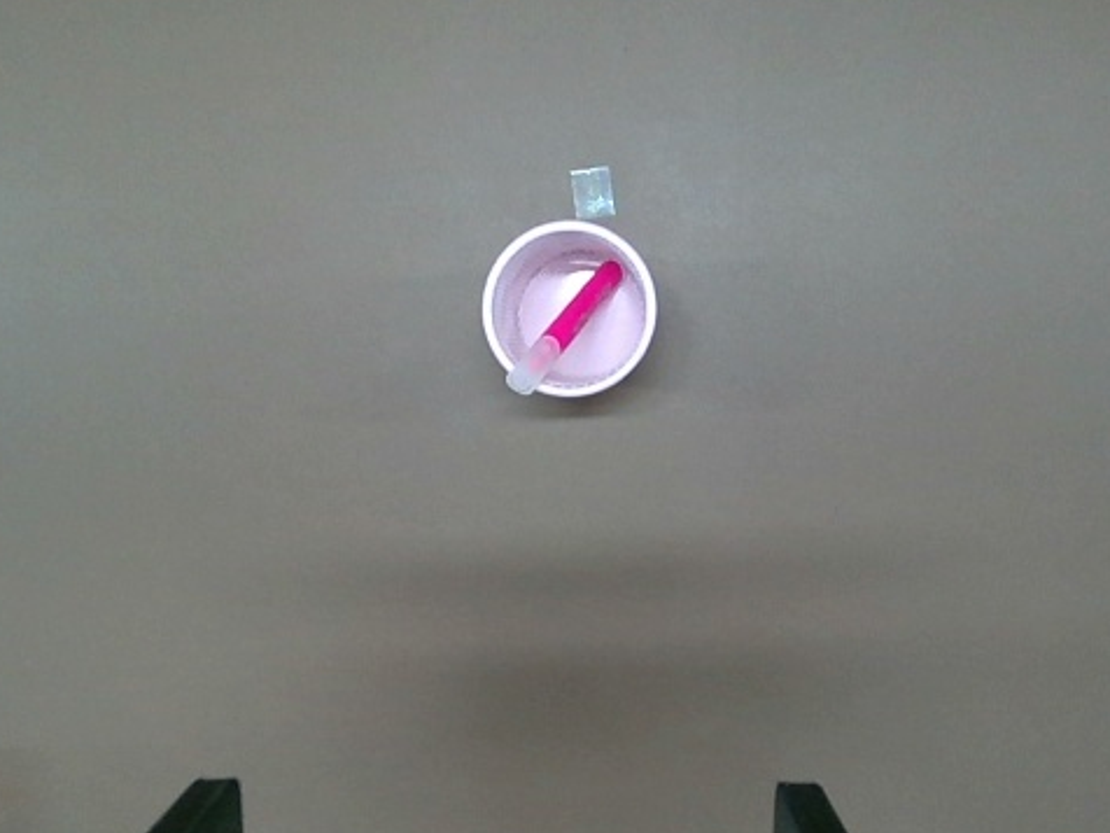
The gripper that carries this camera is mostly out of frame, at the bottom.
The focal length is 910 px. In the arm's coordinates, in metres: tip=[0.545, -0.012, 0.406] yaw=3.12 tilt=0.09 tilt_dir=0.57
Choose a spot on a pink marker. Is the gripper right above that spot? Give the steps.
Pink marker: at (532, 367)
Going straight down, the gripper lands at: (604, 467)
Offset right in the image ≈ -0.032 m
Offset up in the image ≈ 0.066 m
Image right, in the arm's axes = (cos(yaw), sin(yaw)) = (cos(3.12), sin(3.12)) = (-1.000, 0.022)
Image up, in the arm's axes = (-sin(yaw), cos(yaw)) = (-0.022, -1.000)
Move = offset right × image right + offset up × image up = -0.032 × (-1.000, 0.022) + 0.066 × (-0.022, -1.000) = (0.031, -0.067) m
New position = tip + move = (0.545, -0.012) + (0.031, -0.067) = (0.576, -0.079) m
Distance to move = √(0.031² + (-0.067)²) = 0.074 m
Lined up (within 0.02 m)? 0.074 ≥ 0.02, so no
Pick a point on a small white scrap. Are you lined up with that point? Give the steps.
Small white scrap: at (591, 183)
Going straight down, the gripper lands at: (604, 467)
Offset right in the image ≈ -0.007 m
Offset up in the image ≈ 0.174 m
Image right, in the arm's axes = (cos(yaw), sin(yaw)) = (cos(3.12), sin(3.12)) = (-1.000, 0.022)
Image up, in the arm's axes = (-sin(yaw), cos(yaw)) = (-0.022, -1.000)
Move = offset right × image right + offset up × image up = -0.007 × (-1.000, 0.022) + 0.174 × (-0.022, -1.000) = (0.003, -0.174) m
New position = tip + move = (0.545, -0.012) + (0.003, -0.174) = (0.548, -0.186) m
Distance to move = √(0.003² + (-0.174)²) = 0.174 m
Lined up (within 0.02 m)? 0.174 ≥ 0.02, so no
